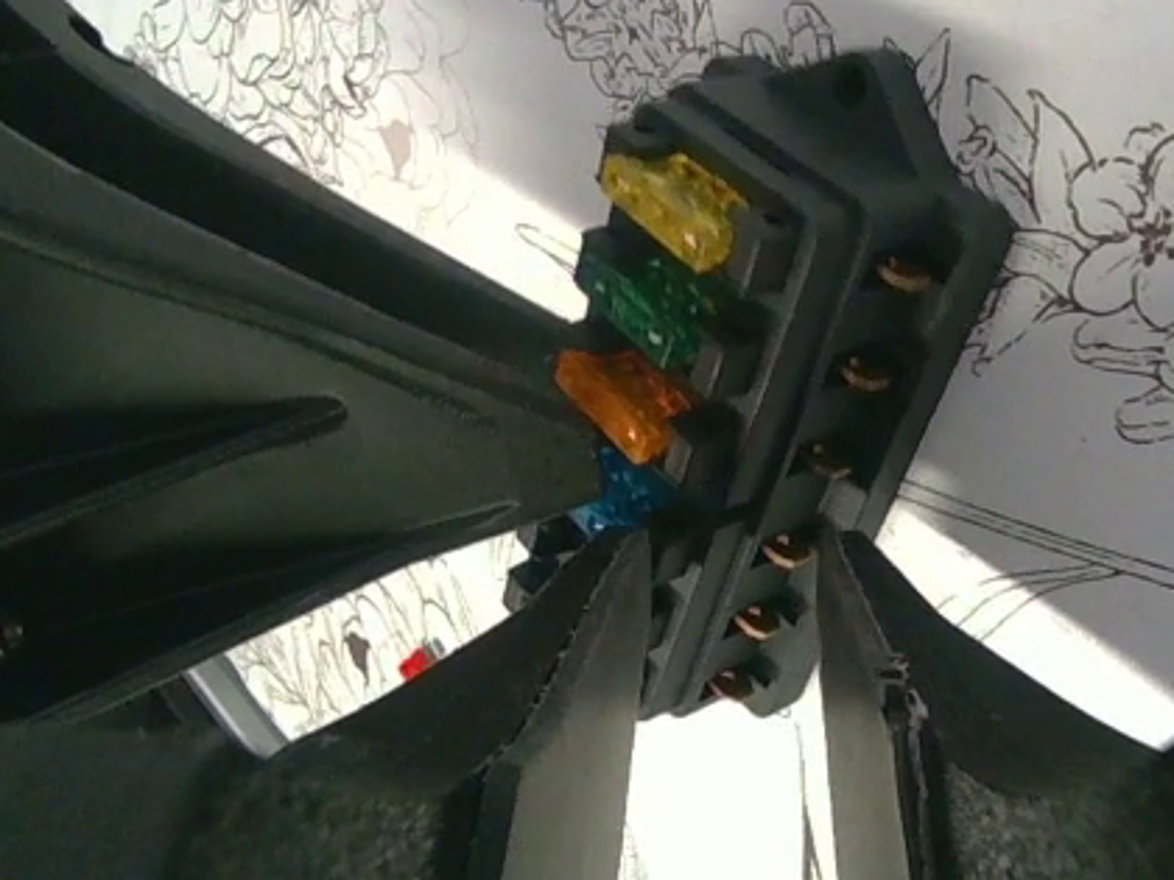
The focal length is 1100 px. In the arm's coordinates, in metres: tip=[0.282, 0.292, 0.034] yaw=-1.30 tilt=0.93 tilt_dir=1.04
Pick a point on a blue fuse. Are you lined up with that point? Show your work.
Blue fuse: at (635, 490)
Spot straight below the gripper: (706, 552)
Offset right in the picture ≈ -0.009 m
Offset up in the picture ≈ 0.008 m
Picture right, in the arm's axes = (cos(yaw), sin(yaw)) = (cos(-1.30), sin(-1.30)) = (0.267, -0.964)
Picture up, in the arm's axes = (-sin(yaw), cos(yaw)) = (0.964, 0.267)
Move = offset right × picture right + offset up × picture up = -0.009 × (0.267, -0.964) + 0.008 × (0.964, 0.267) = (0.005, 0.011) m
Goal = tip + move = (0.282, 0.292) + (0.005, 0.011) = (0.287, 0.303) m
Distance to move = √(0.005² + 0.011²) = 0.012 m
Lined up (within 0.02 m)? 0.012 < 0.02, so yes
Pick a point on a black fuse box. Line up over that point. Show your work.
Black fuse box: at (859, 272)
Spot straight below the gripper: (706, 552)
Offset right in the picture ≈ 0.020 m
Offset up in the picture ≈ 0.039 m
Picture right, in the arm's axes = (cos(yaw), sin(yaw)) = (cos(-1.30), sin(-1.30)) = (0.267, -0.964)
Picture up, in the arm's axes = (-sin(yaw), cos(yaw)) = (0.964, 0.267)
Move = offset right × picture right + offset up × picture up = 0.020 × (0.267, -0.964) + 0.039 × (0.964, 0.267) = (0.043, -0.009) m
Goal = tip + move = (0.282, 0.292) + (0.043, -0.009) = (0.325, 0.283) m
Distance to move = √(0.043² + (-0.009)²) = 0.044 m
Lined up already (within 0.02 m)? 0.044 ≥ 0.02, so no
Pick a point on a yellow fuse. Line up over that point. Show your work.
Yellow fuse: at (672, 196)
Spot straight below the gripper: (706, 552)
Offset right in the picture ≈ 0.000 m
Offset up in the picture ≈ 0.048 m
Picture right, in the arm's axes = (cos(yaw), sin(yaw)) = (cos(-1.30), sin(-1.30)) = (0.267, -0.964)
Picture up, in the arm's axes = (-sin(yaw), cos(yaw)) = (0.964, 0.267)
Move = offset right × picture right + offset up × picture up = 0.000 × (0.267, -0.964) + 0.048 × (0.964, 0.267) = (0.046, 0.013) m
Goal = tip + move = (0.282, 0.292) + (0.046, 0.013) = (0.328, 0.305) m
Distance to move = √(0.046² + 0.013²) = 0.048 m
Lined up already (within 0.02 m)? 0.048 ≥ 0.02, so no
